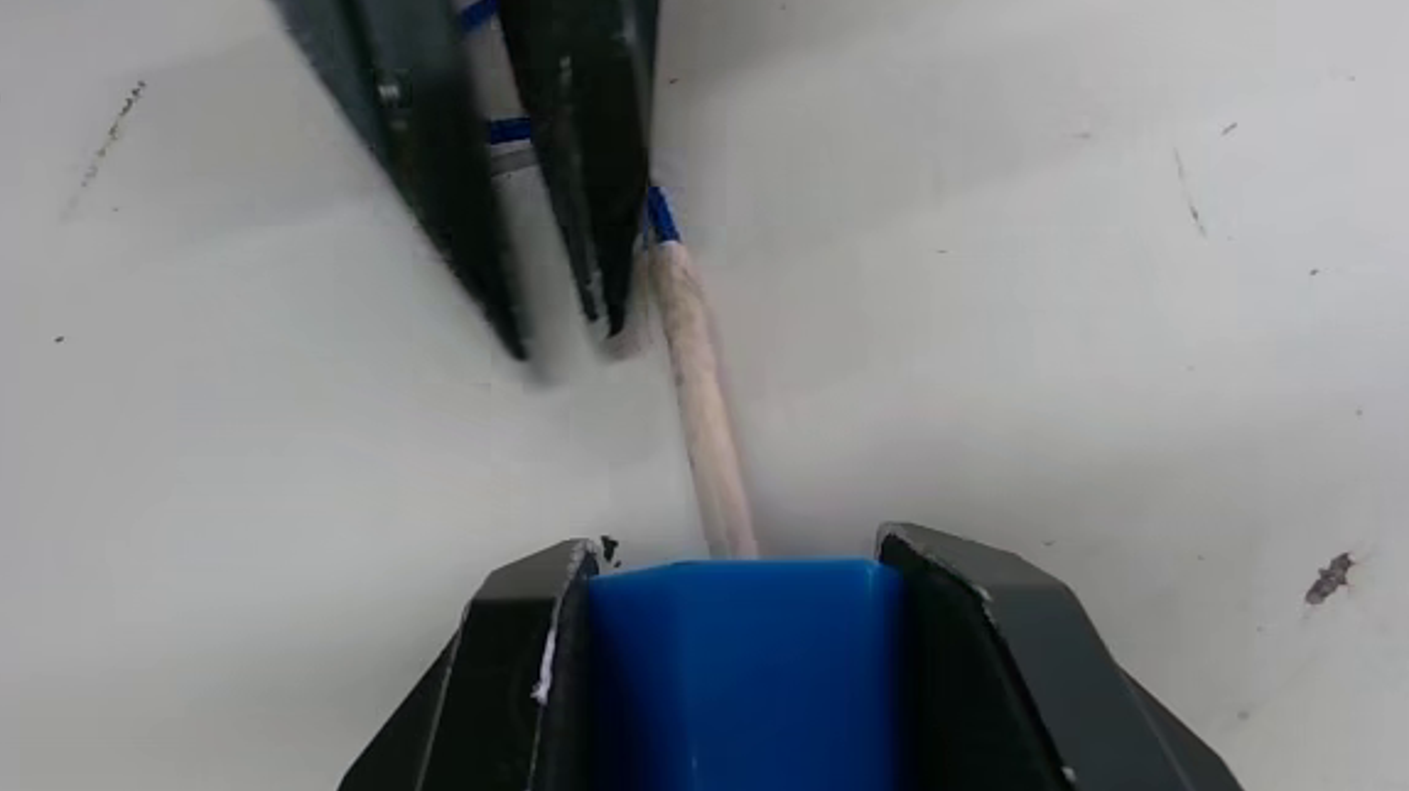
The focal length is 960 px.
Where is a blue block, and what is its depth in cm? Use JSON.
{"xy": [749, 784], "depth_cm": 7.6}
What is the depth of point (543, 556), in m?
0.09
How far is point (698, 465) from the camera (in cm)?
10.5
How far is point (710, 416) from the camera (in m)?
0.10
